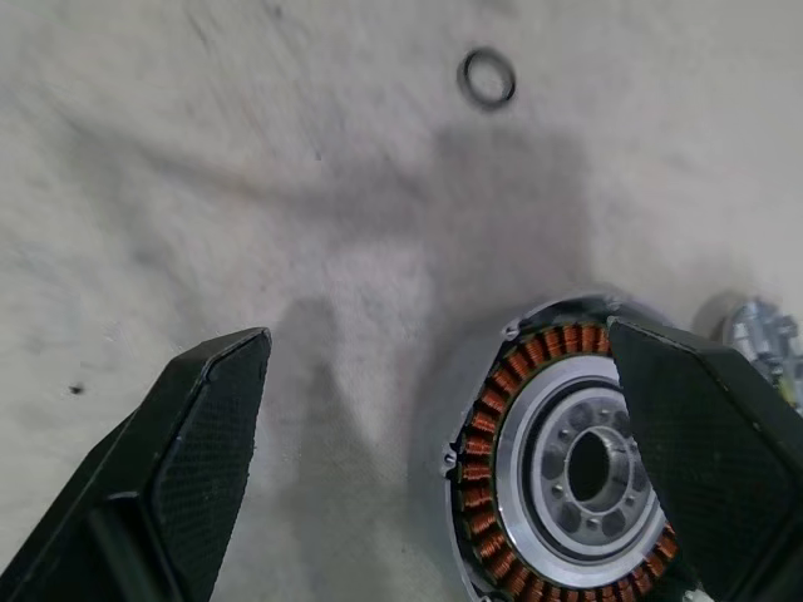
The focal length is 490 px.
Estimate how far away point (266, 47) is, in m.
0.140
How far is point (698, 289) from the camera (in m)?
0.189
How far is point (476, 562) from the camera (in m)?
0.122
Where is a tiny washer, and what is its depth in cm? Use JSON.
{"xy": [483, 55], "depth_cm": 16.6}
